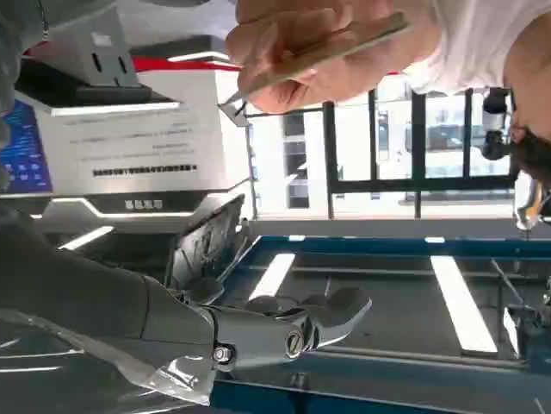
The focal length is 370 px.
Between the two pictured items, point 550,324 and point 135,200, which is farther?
point 135,200

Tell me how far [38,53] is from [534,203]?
6.377 ft

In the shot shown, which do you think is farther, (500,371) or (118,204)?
(118,204)

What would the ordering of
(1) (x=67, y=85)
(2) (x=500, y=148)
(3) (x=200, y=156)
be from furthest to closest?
(3) (x=200, y=156)
(2) (x=500, y=148)
(1) (x=67, y=85)

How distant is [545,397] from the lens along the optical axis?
180.8 cm

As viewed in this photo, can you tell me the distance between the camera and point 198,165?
5.150m

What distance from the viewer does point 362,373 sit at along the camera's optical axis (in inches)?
85.97

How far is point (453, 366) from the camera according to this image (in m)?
2.020

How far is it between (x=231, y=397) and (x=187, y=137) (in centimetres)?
363.9

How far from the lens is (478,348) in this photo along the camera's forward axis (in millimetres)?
2204

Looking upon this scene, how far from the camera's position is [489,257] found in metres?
3.547

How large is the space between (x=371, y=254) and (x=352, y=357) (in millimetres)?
1842

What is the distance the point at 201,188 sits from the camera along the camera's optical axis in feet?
17.150

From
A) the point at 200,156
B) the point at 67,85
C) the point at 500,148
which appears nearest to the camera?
the point at 67,85

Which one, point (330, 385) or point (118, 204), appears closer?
point (330, 385)

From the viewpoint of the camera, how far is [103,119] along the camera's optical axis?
5.138 m

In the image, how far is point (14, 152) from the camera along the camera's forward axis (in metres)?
5.454

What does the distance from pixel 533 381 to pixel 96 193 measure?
5446 millimetres

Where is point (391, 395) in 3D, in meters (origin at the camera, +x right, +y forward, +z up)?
(0.610, 1.985, -0.997)

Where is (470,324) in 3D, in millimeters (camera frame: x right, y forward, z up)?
(1254, 2448, -759)

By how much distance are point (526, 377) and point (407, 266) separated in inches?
76.18

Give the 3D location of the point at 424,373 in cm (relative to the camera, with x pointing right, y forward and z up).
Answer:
(80.9, 206.0, -91.2)

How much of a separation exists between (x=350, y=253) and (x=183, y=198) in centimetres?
255.2
